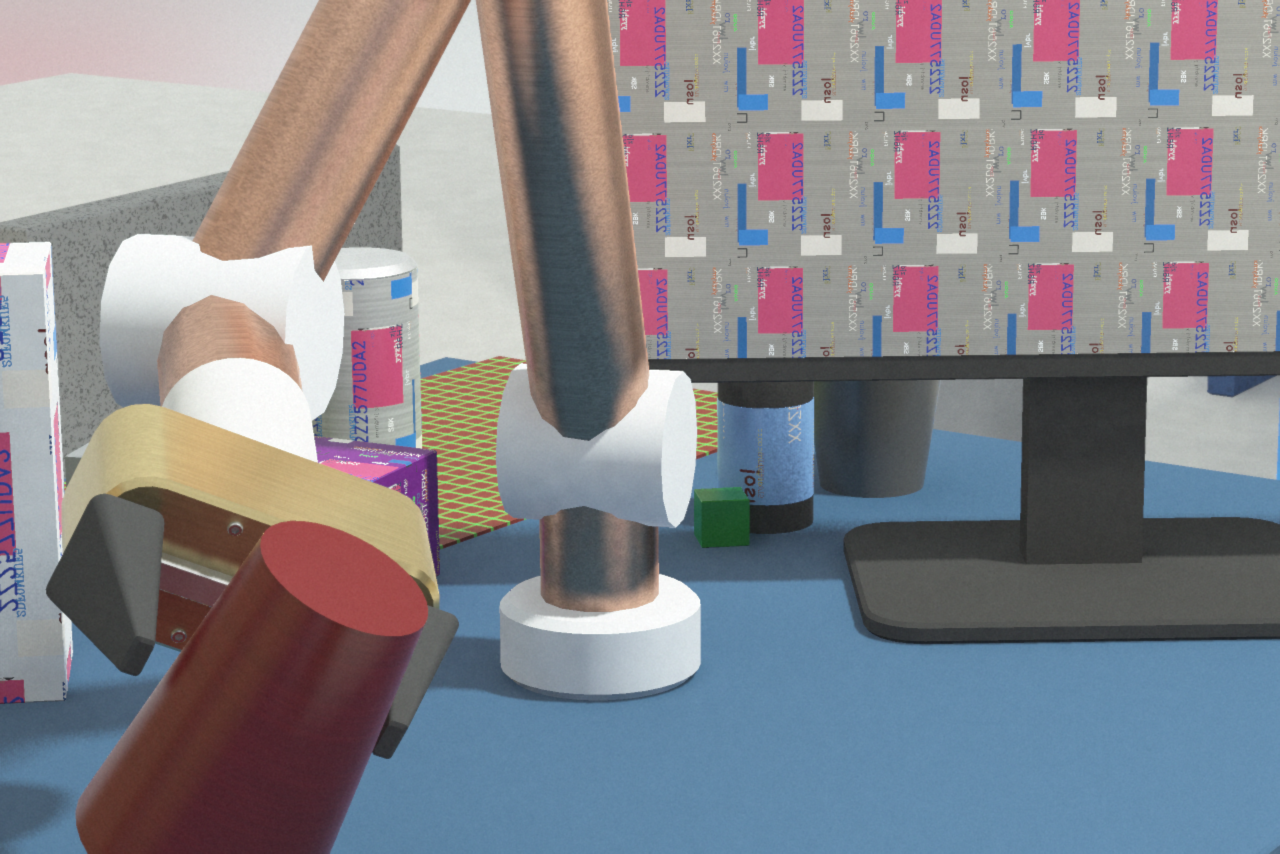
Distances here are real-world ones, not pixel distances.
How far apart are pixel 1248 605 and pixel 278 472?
57.1 centimetres

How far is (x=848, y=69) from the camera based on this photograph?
4.965 feet

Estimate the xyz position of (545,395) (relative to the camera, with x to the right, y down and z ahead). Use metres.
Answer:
(-0.040, -0.013, 1.404)

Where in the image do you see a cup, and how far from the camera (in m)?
(264, 706), 1.001 m

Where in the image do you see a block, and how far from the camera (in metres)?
[721, 517], 1.647 metres

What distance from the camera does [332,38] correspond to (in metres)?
1.24

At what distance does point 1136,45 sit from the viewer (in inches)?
59.57

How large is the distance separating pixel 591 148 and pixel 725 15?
198mm

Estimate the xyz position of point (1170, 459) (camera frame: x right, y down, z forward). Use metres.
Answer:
(0.694, 0.043, 4.373)

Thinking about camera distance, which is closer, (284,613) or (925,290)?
(284,613)

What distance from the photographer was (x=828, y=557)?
163.3 centimetres

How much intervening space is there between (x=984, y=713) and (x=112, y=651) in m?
0.48

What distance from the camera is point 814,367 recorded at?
1548mm

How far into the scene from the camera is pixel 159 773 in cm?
101.7

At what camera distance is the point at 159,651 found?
149.8 centimetres

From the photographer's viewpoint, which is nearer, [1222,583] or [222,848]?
[222,848]

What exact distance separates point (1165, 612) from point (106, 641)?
617 millimetres

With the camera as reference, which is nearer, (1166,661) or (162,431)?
(162,431)

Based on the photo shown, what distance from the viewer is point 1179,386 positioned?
4765 millimetres
